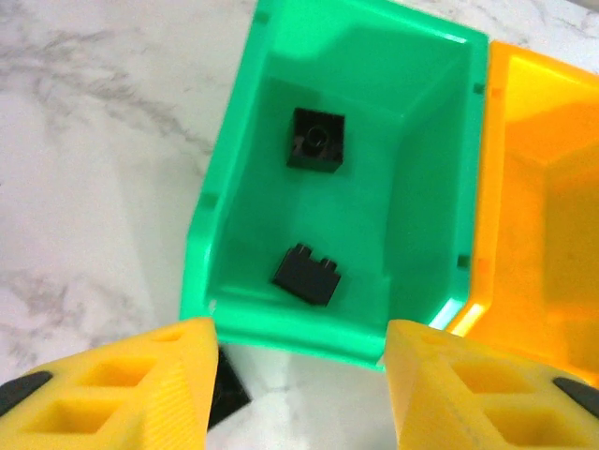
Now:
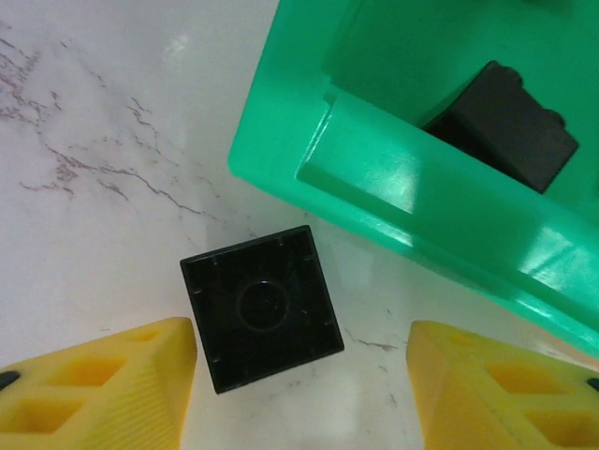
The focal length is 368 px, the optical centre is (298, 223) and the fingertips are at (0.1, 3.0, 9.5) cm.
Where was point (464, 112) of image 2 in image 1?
[281, 277]
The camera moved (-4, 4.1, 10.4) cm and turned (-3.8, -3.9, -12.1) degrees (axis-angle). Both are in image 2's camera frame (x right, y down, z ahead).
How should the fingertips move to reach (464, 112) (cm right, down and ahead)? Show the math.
Match in image 1: (281, 277)
Lens distortion: small
Corrected for the turn = (281, 277) rotated by (3.8, 3.9, 12.1) degrees = (298, 250)
Disparity in x = 298 − 464 = -166 px
Pixels from centre = 298 − 298 = 0 px
Depth = (focal length × move right − pixels from centre × move ahead) ÷ disparity = (368 × (-4) − 0 × 10.4) ÷ (-166) = (-1472 − 0) ÷ (-166) = -1472 ÷ (-166) = 8.9 cm
Right of the camera = (x − centre x) × depth ÷ focal length = (464 − 298) × 8.9 ÷ 368 = 4.0 cm
Down from the camera = (y − centre y) × depth ÷ focal length = (112 − 223) × 8.9 ÷ 368 = -2.7 cm
Offset = (right, down, depth) − fingertips = (4.0, -2.7, 8.9) − (0.1, 3.0, 9.5) = (3.9, -5.7, -0.6) cm
Between the fingers? no
